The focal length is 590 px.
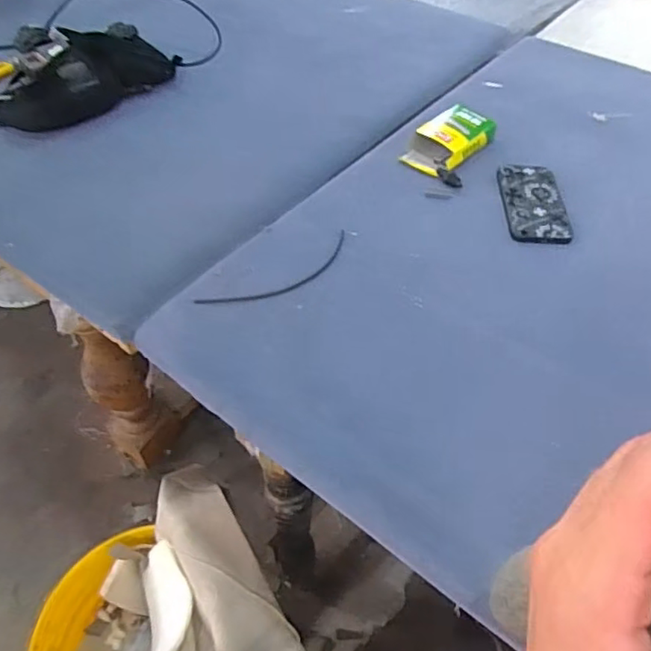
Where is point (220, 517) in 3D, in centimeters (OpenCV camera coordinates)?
(-15.3, 28.1, 86.1)

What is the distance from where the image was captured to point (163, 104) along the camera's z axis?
0.967 m

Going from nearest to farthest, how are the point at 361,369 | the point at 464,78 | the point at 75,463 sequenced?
the point at 361,369 < the point at 464,78 < the point at 75,463

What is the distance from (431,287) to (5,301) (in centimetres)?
139.4

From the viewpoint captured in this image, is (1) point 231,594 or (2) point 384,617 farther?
(2) point 384,617

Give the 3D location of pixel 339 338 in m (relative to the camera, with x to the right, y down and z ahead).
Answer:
(0.016, 0.015, 0.668)

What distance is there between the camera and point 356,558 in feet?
4.064

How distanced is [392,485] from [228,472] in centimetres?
77.2

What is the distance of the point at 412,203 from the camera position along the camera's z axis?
0.822 m

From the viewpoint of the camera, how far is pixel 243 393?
24.67 inches

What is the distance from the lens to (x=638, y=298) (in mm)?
670

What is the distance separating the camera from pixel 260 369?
0.644 m

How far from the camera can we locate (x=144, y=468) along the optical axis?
4.478 ft

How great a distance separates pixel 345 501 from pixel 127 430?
0.889 metres

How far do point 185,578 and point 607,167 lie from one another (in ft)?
2.778

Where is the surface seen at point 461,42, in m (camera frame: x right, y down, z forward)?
(0.263, -0.547, 1.138)

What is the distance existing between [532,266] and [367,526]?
37.9 cm

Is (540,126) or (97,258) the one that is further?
(540,126)

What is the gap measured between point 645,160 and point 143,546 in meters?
0.952

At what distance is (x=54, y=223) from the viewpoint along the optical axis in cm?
73.0

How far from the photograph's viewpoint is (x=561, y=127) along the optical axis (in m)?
0.938

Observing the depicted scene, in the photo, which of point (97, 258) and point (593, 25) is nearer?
point (97, 258)

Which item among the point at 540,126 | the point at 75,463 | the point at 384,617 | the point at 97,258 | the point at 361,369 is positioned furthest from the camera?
the point at 75,463
